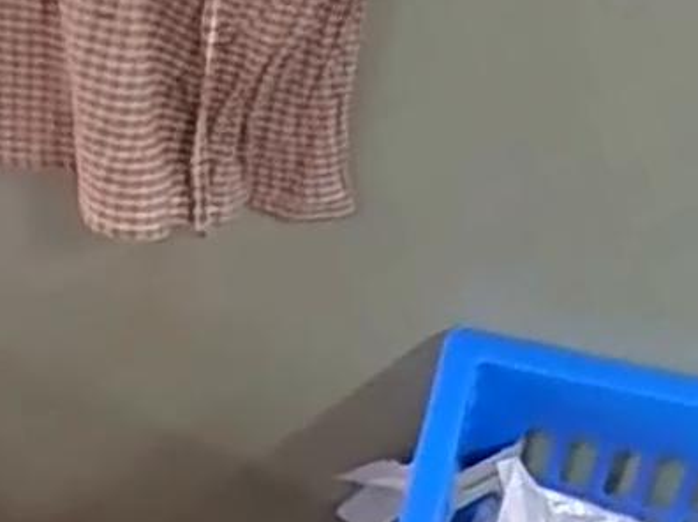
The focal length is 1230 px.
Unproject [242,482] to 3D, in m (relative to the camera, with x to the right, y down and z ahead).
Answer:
(-0.089, 0.183, 1.034)

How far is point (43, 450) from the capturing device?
1099 mm

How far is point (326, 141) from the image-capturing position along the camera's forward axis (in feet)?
2.424

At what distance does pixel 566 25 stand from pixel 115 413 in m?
0.521

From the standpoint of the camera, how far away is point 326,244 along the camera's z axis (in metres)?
0.882

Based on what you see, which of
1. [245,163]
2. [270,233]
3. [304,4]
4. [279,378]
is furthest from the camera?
[279,378]

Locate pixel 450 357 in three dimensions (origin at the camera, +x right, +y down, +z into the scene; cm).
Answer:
(6.4, 6.1, 80.5)

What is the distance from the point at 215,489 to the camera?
106.0cm

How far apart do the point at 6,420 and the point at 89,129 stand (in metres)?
0.459

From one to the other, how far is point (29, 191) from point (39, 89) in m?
0.177

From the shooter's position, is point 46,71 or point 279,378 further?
point 279,378

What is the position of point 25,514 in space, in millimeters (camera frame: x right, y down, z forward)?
(-312, 244, 1188)

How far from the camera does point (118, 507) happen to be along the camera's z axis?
44.89 inches

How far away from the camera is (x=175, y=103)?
726 mm

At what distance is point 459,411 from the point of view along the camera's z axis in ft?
2.672

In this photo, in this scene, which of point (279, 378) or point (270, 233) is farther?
point (279, 378)

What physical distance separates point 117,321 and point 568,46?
42.5 cm

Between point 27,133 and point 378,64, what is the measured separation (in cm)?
21.8

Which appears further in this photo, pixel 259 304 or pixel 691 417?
pixel 259 304

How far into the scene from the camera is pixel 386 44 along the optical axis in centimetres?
72.0

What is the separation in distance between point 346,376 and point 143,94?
0.336 m

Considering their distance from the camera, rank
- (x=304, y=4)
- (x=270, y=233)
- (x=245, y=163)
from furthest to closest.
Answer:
1. (x=270, y=233)
2. (x=245, y=163)
3. (x=304, y=4)

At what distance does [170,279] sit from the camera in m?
0.925
